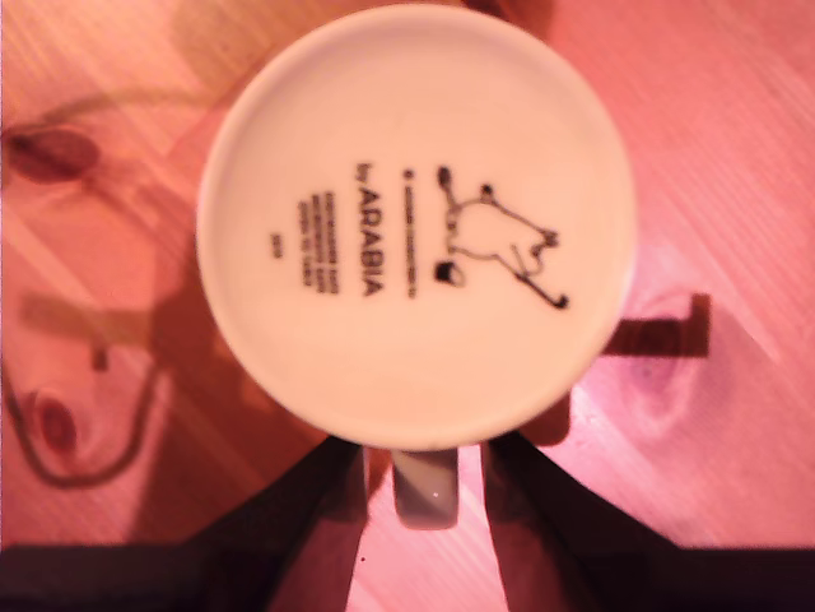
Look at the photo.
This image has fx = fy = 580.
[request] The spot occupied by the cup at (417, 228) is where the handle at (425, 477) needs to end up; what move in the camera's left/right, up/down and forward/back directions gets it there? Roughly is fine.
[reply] 2 millimeters left, 46 millimeters up, 25 millimeters back
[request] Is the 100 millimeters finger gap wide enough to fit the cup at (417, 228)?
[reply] yes
